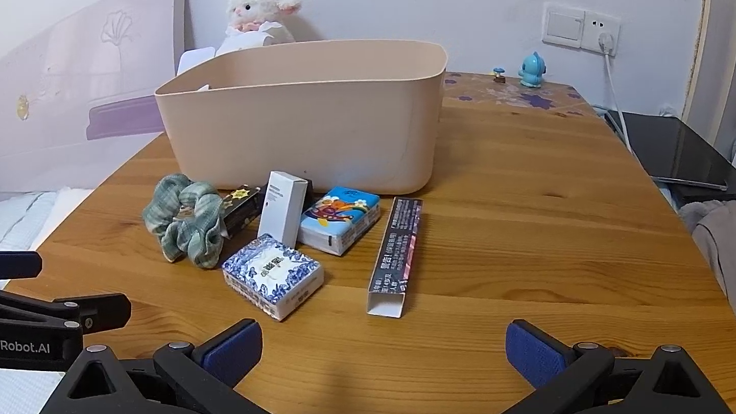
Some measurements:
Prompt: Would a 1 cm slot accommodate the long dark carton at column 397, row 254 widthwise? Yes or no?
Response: no

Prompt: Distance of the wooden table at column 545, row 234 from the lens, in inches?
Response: The wooden table at column 545, row 234 sits about 12.7 in away.

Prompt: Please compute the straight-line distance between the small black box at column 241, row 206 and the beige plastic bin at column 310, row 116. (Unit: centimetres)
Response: approx 10.3 cm

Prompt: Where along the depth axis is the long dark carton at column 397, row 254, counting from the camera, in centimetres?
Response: Approximately 26.9 cm.

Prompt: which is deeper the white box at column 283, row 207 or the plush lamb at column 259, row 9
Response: That's the plush lamb.

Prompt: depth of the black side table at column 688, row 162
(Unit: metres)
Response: About 0.525 m from the camera.

